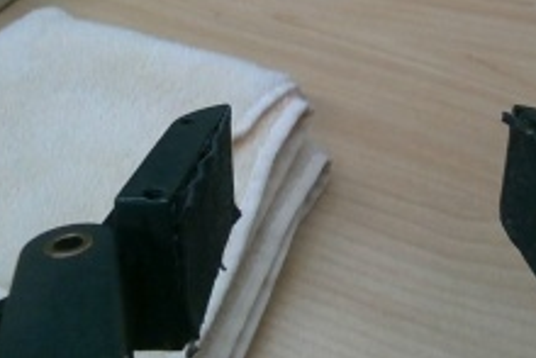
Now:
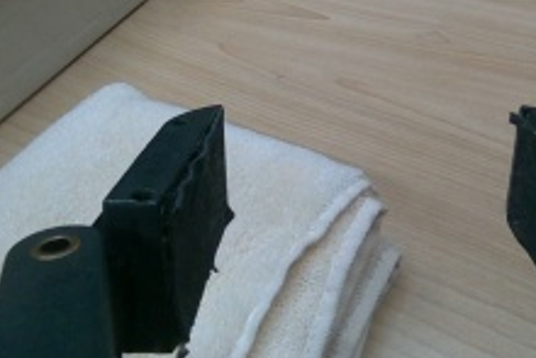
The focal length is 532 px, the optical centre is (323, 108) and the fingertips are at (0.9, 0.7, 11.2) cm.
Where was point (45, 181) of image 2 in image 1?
out of view
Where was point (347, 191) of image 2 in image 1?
[274, 91]
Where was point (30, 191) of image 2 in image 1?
out of view
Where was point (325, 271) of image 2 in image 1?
[250, 162]
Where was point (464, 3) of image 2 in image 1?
out of view
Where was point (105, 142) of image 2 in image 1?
[33, 56]
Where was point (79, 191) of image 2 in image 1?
[4, 100]
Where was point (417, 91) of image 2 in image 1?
[352, 23]
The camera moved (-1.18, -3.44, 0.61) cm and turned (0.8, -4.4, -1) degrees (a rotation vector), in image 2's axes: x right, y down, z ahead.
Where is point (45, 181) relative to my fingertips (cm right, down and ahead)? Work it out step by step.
In image 1: out of view, so can't triangulate
Depth: about 21.0 cm
Right of the camera = (x - centre x) * depth / focal length = (45 - 323) * 21.0 / 532 = -11.0 cm
Down from the camera = (y - centre y) * depth / focal length = (181 - 108) * 21.0 / 532 = 2.9 cm
Offset = (right, down, depth) - fingertips = (-11.0, 2.9, 21.0) - (0.9, 0.7, 11.2) = (-11.9, 2.2, 9.8) cm
Is that point where the fingertips would close? no
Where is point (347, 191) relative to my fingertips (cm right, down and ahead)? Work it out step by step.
In image 1: (274, 91)
Lens distortion: small
Corrected for the turn = (274, 91) rotated by (-0.8, 4.4, 1) degrees = (315, 98)
Disparity in y = 98 - 191 = -93 px
Pixels from centre = 98 - 108 = -10 px
Depth = (focal length * move down - pixels from centre * move ahead) / disparity = (532 * (-3.44) - (-10) * 0.61) / (-93) = (-1830.08 - (-6.1)) / (-93) = -1823.98 / (-93) = 19.6 cm
Right of the camera = (x - centre x) * depth / focal length = (347 - 323) * 19.6 / 532 = 0.9 cm
Down from the camera = (y - centre y) * depth / focal length = (191 - 108) * 19.6 / 532 = 3.1 cm
Offset = (right, down, depth) - fingertips = (0.9, 3.1, 19.6) - (0.9, 0.7, 11.2) = (0.0, 2.4, 8.4) cm
Is that point where the fingertips would close? no
